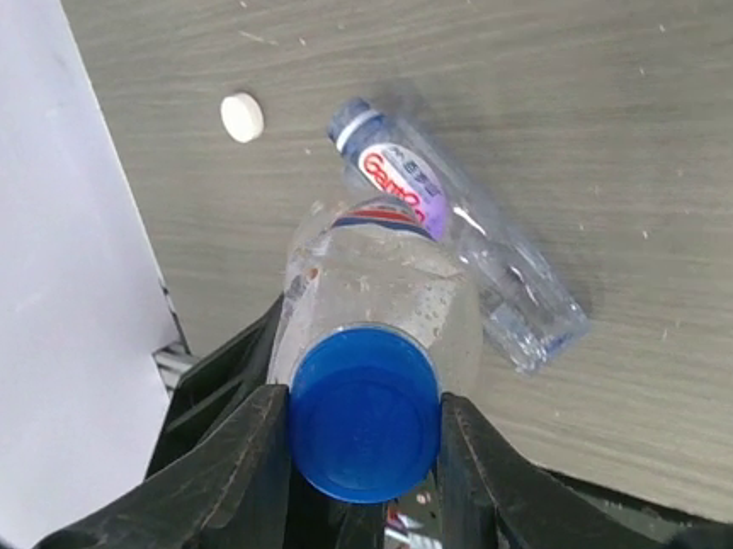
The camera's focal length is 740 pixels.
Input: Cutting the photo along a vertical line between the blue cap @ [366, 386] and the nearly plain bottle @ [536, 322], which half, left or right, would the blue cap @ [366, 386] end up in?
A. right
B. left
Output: B
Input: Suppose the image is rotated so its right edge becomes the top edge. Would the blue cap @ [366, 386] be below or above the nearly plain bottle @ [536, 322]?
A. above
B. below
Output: B
